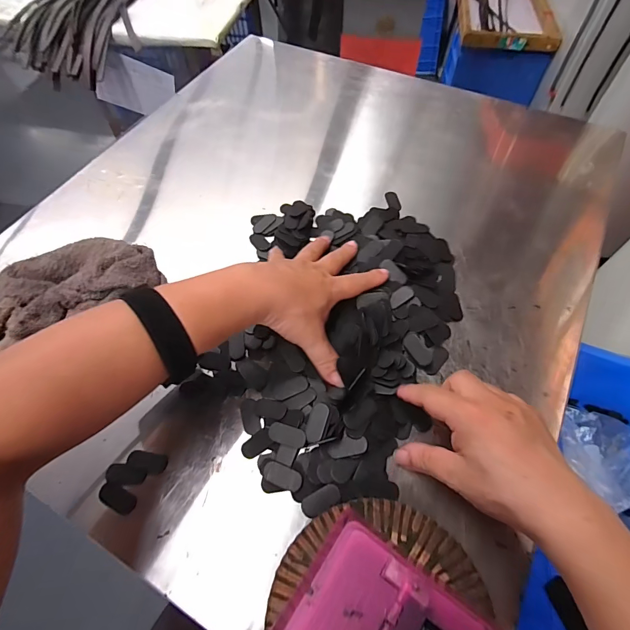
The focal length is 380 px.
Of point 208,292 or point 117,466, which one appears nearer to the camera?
point 208,292

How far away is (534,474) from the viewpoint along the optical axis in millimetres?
243

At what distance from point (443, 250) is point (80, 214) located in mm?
462

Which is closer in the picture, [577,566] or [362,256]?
[577,566]

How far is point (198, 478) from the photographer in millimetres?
320

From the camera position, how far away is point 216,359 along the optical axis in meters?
0.37

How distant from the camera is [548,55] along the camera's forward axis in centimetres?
168.1

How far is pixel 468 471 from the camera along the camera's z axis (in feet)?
0.88

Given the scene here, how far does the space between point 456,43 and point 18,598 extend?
7.680 ft

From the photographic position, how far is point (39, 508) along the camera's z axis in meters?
0.31

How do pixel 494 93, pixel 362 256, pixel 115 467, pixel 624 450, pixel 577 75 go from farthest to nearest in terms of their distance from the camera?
pixel 494 93 > pixel 577 75 > pixel 624 450 > pixel 362 256 > pixel 115 467

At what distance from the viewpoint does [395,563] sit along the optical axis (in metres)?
0.22

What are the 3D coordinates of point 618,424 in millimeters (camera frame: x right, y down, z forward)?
(610, 220, 756)

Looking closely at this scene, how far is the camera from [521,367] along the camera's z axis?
36.5cm

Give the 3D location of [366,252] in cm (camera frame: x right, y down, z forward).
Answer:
(5.7, -6.9, 41.7)

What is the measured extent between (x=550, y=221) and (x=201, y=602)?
1139 mm

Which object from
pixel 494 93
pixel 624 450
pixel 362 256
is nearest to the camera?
pixel 362 256

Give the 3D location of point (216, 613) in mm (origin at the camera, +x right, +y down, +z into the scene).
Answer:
(-114, 345, 435)

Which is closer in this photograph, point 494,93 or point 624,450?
point 624,450

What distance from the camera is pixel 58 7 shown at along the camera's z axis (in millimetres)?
844

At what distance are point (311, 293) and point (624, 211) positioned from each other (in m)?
1.50

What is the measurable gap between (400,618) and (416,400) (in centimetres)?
14.8

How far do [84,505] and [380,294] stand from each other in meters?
0.36
